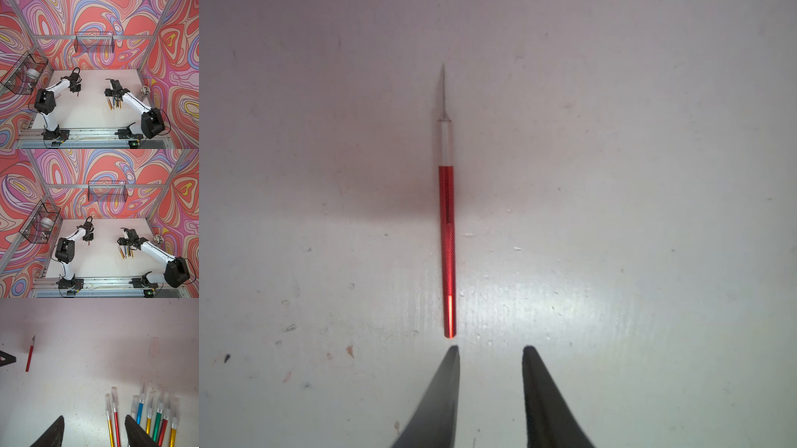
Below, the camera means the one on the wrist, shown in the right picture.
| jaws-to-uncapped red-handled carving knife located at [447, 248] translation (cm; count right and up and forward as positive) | (-2, 1, 5) |
